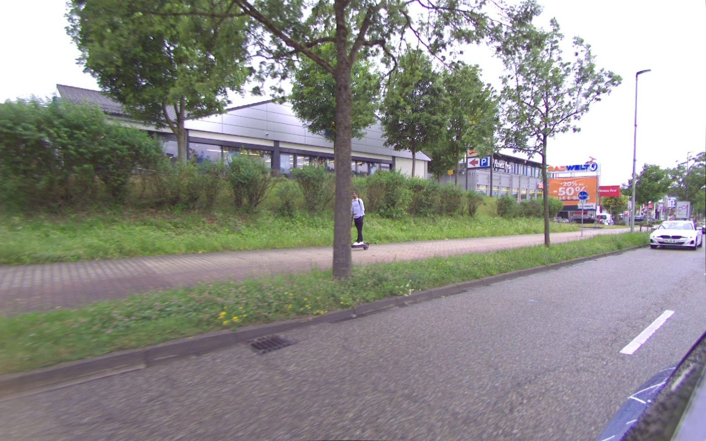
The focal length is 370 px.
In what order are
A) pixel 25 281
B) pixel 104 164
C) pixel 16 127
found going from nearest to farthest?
pixel 25 281 → pixel 16 127 → pixel 104 164

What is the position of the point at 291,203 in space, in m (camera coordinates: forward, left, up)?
(17.14, 2.65, 0.57)

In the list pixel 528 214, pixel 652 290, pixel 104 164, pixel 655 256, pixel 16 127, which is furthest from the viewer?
pixel 528 214

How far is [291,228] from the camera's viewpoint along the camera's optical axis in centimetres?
1570

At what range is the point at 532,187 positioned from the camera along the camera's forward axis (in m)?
67.8

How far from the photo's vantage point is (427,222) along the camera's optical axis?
71.0ft

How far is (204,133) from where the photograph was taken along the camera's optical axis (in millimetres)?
23425

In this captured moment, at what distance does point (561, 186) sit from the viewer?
43.8 meters

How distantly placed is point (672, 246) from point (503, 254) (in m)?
14.8

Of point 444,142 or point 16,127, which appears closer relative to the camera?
point 16,127

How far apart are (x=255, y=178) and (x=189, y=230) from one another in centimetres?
432

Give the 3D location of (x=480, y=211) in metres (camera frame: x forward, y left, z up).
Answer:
(28.50, -10.35, 0.33)

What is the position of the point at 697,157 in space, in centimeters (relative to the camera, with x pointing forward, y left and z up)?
(4470, -4272, 692)

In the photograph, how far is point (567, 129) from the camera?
1286 cm

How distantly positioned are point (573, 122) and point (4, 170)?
58.0 ft

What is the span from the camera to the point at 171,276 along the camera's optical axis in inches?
290

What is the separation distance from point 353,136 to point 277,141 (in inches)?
824

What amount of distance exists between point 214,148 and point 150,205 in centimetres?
1652

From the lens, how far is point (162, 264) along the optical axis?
8479 millimetres

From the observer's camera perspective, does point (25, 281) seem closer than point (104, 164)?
Yes

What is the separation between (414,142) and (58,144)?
71.7 feet

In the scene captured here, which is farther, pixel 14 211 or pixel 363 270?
pixel 14 211

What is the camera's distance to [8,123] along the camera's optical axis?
32.0ft
